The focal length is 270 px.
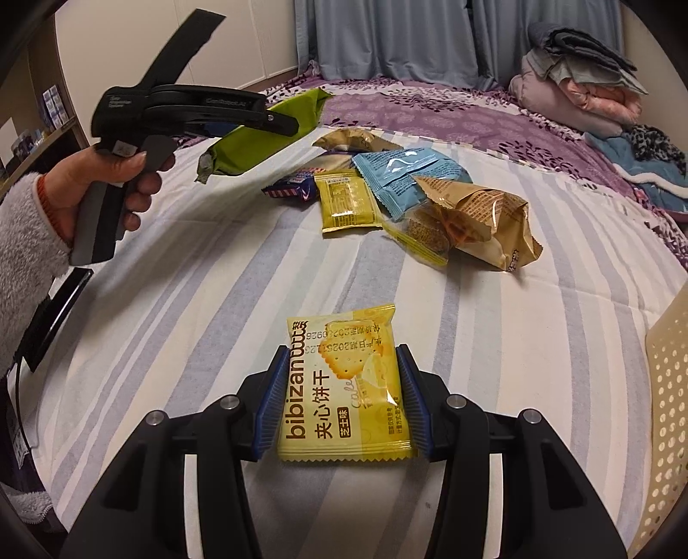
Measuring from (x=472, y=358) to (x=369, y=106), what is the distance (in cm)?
85.8

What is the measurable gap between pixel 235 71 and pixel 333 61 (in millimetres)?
566

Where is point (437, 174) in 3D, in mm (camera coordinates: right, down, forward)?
(82, -94, 205)

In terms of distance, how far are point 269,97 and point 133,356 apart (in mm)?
1184

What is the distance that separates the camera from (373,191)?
0.223m

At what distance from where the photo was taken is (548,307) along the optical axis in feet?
0.476

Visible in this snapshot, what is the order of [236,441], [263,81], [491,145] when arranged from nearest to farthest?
[236,441], [491,145], [263,81]

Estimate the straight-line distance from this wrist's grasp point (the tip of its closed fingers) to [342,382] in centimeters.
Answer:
2.7

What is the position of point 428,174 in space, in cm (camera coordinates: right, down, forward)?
(7.4, -9.5, 20.8)

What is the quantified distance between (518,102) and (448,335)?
1.313 meters

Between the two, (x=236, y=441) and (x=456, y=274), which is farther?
(x=456, y=274)

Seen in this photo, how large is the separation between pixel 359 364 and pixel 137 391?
0.159 m

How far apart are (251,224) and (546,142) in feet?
2.969

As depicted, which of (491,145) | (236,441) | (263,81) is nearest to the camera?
(236,441)

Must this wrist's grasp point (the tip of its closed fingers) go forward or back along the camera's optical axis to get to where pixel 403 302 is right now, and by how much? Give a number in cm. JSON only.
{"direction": "forward", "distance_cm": 3.4}

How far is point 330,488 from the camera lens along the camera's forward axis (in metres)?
0.096

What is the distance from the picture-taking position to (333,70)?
1.078m

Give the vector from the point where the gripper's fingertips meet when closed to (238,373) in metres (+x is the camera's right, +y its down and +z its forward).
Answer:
(-0.063, 0.017, 0.014)

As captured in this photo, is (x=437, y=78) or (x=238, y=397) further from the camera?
(x=437, y=78)

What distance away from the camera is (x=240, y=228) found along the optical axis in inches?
9.10

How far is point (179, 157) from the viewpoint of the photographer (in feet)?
1.520

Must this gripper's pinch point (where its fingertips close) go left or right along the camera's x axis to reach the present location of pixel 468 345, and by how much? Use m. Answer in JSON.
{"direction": "right", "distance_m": 0.071}

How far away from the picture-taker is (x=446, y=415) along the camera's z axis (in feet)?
0.228

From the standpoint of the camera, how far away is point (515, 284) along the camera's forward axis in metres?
0.162

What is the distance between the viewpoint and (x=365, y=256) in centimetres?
19.1

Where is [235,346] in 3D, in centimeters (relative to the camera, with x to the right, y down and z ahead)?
(-6.8, 4.0, 15.5)

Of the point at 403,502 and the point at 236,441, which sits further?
the point at 403,502
